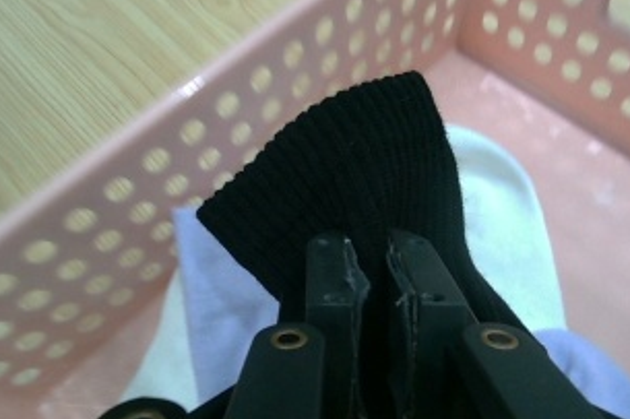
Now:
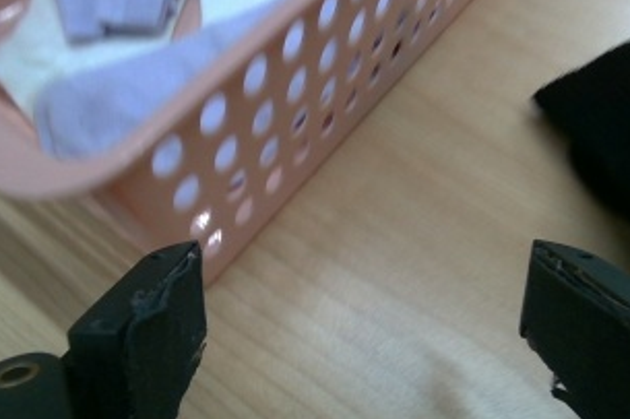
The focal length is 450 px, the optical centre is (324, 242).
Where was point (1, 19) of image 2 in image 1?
[123, 339]
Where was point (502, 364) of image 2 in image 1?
out of view
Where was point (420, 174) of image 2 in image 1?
out of view
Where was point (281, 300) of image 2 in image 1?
out of view
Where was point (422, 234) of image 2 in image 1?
out of view
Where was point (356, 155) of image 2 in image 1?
out of view
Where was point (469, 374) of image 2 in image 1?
out of view
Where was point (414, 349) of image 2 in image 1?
out of view
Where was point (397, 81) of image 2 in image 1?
out of view
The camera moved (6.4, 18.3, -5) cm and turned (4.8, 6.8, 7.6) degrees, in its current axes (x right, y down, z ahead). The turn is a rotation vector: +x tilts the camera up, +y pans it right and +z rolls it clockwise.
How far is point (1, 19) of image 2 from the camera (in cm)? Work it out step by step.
Same point in image 1: (123, 339)
Lens distortion: small
Without the rotation = (123, 339) rotated by (-4.8, -6.8, -7.6) degrees = (68, 419)
Parallax in y = 419 - 19 = 400 px
Pixels from centre = 419 - 242 = 177 px
Depth = (focal length * move down - pixels from centre * move ahead) / parallax = (450 * 18.3 - 177 * (-5)) / 400 = (8235 - (-885)) / 400 = 9120 / 400 = 22.8 cm
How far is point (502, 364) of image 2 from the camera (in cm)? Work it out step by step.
Same point in image 1: out of view, so can't triangulate
Depth by eye: about 14.6 cm
